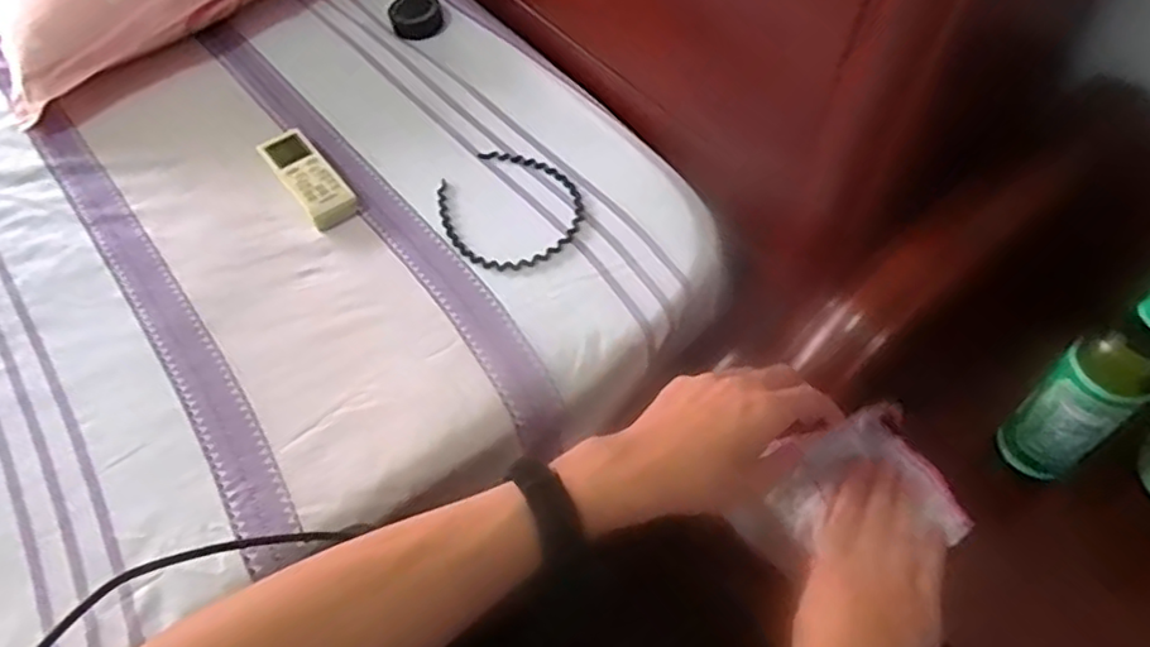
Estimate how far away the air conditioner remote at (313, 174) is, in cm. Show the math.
Edge pixels: (278, 136), (344, 222)
True span: about 10.1 cm
Span in the image = sqrt((344 - 278)^2 + (222 - 136)^2) = 108 px
Focal length: about 750 px
Depth = focal length * true span / span in the image = 750 * 10.1 / 108 = 70.1 cm
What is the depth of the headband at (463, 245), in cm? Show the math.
Edge pixels: (438, 211), (585, 211)
True span: about 13.2 cm
Span in the image = 585 - 438 = 147 px
Depth = focal length * true span / span in the image = 750 * 13.2 / 147 = 67.3 cm
